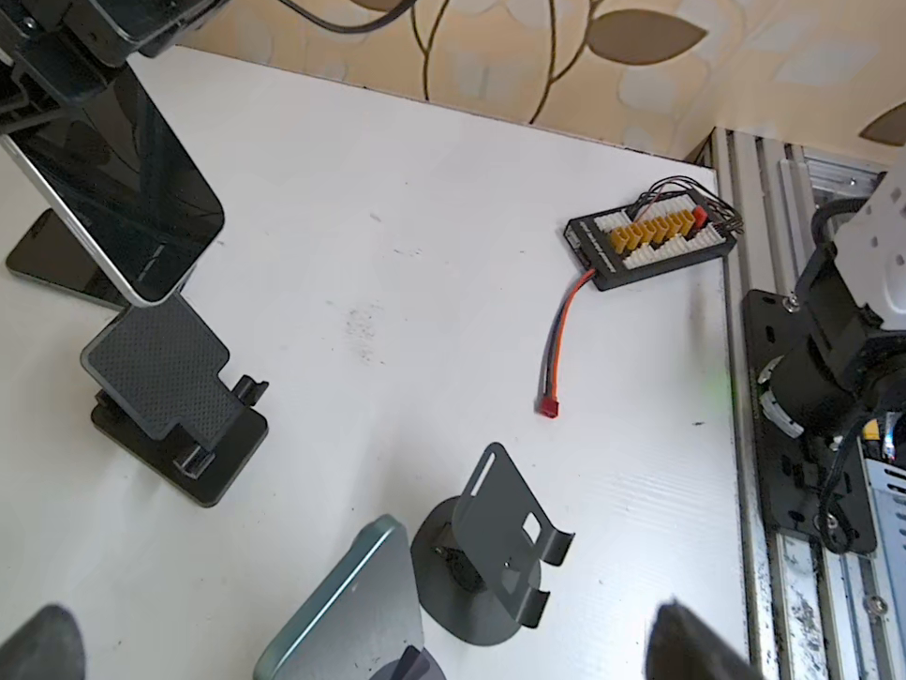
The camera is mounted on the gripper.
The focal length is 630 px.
**In terms of the image's left and right, which way does the stand at (175, 397) go to reach the teal phone at (348, 627)?**
right

**If the robot picked up the teal phone at (348, 627) and carried it to the stand at (175, 397), would that object end up farther from the camera or closer to it than where it started?**
farther

**The teal phone at (348, 627) stays where it is. Does the stand at (175, 397) need to move up or down in the image to get there?**
down

